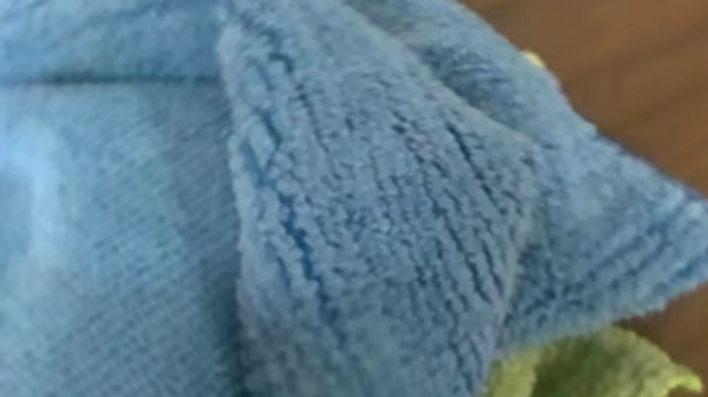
Query: What's the z-distance of the surface at [152, 355] from the camera? Answer in a sentence.
Result: Along the camera's viewing axis, the surface at [152, 355] is 9.2 cm out.
Query: Report the depth value at the surface at [647, 146]. Answer in a sentence.
Result: The camera sees the surface at [647, 146] at a depth of 15.5 cm.
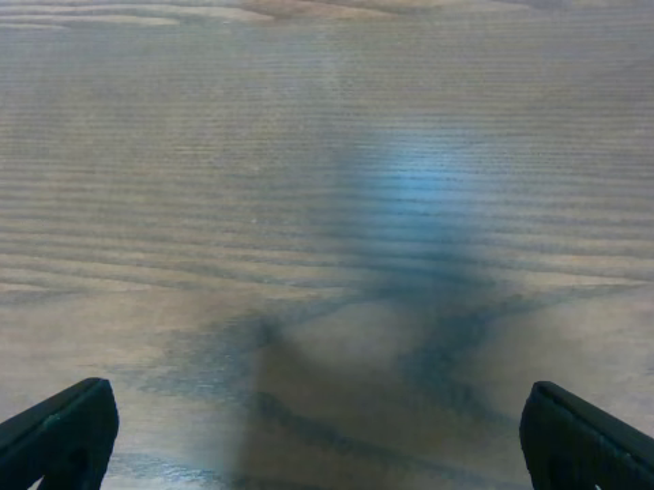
Query: What's the z-distance of the surface at [277, 459] from the camera? Answer in a sentence.
Result: Along the camera's viewing axis, the surface at [277, 459] is 16.6 cm out.
Query: Report the depth value at the surface at [463, 259]. Answer in a sentence.
Result: The camera sees the surface at [463, 259] at a depth of 20.0 cm.
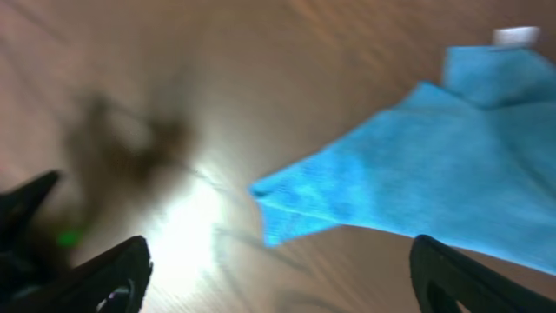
Query: What's the z-distance of the surface at [58, 209] from the camera? Answer in a sentence.
Result: Along the camera's viewing axis, the surface at [58, 209] is 31.8 cm out.
Query: Report the depth value at the surface at [461, 146]. Answer in a sentence.
Result: The camera sees the surface at [461, 146] at a depth of 26.1 cm.
